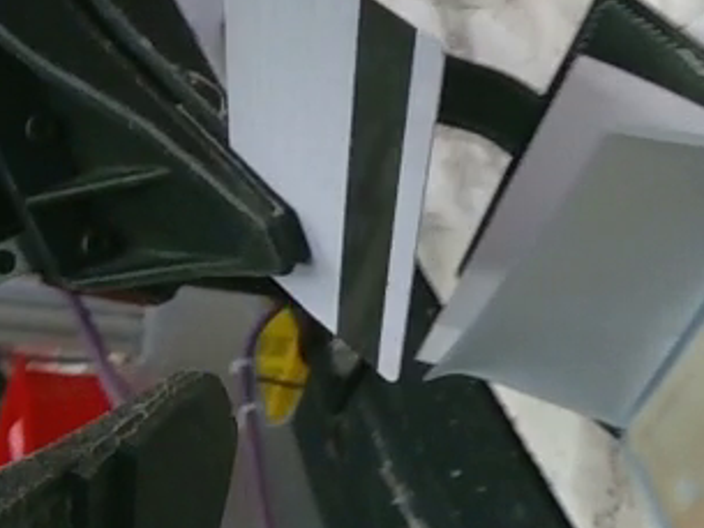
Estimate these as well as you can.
Please determine whether pixel (439, 206) is closer to the camera than pixel (181, 515).
[A] No [B] Yes
[A]
Please determine whether pixel (596, 489) is closer to the camera than pixel (564, 388).
[A] Yes [B] No
[B]
Please determine whether pixel (476, 390) is closer to the camera than pixel (319, 210).
[A] No [B] Yes
[A]
Estimate how far from the lens pixel (571, 17) is.
[A] 33.3 cm [B] 22.0 cm [C] 76.2 cm [D] 50.4 cm
[A]
Distance, pixel (476, 390) to pixel (181, 515)?
[A] 23.4 cm [B] 4.7 cm [C] 13.7 cm [D] 8.0 cm
[A]
Any idea how far pixel (319, 210) is from pixel (571, 17)?
[A] 11.3 cm [B] 7.4 cm [C] 26.4 cm [D] 17.3 cm
[D]
